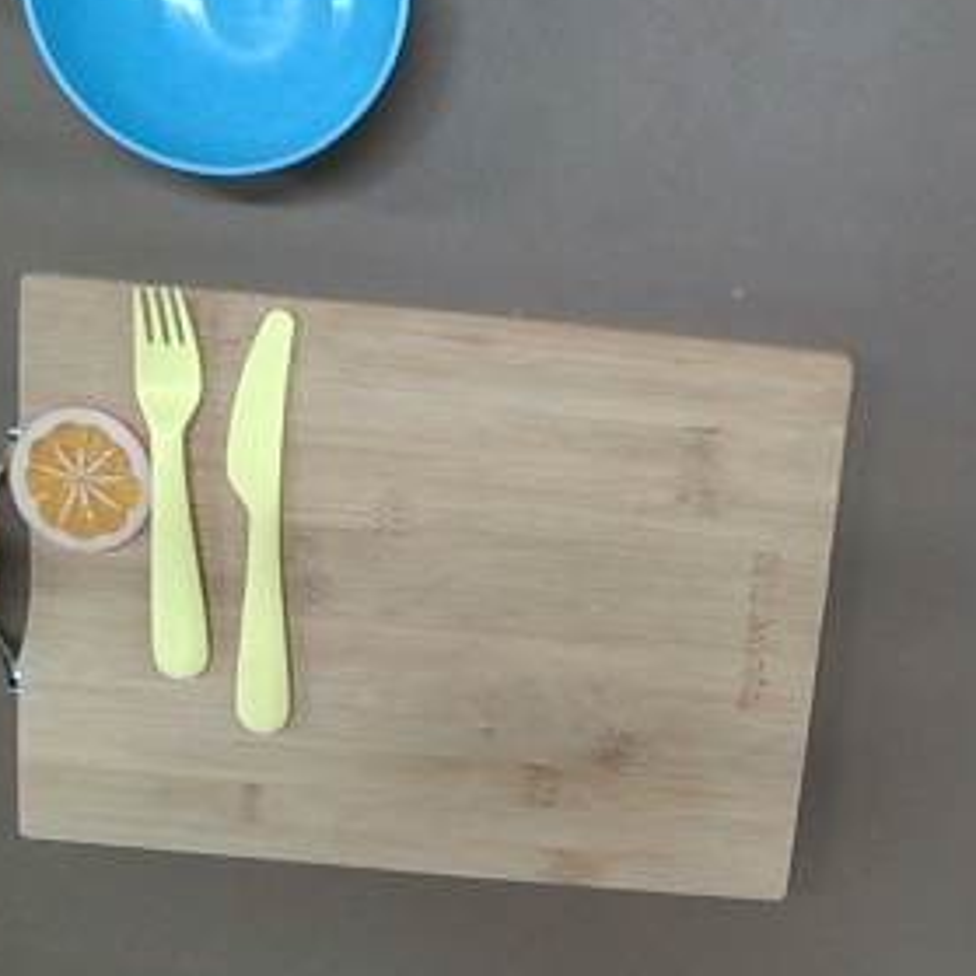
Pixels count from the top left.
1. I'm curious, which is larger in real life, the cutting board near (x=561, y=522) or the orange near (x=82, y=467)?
the cutting board
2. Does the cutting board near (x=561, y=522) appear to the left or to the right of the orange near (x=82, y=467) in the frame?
right
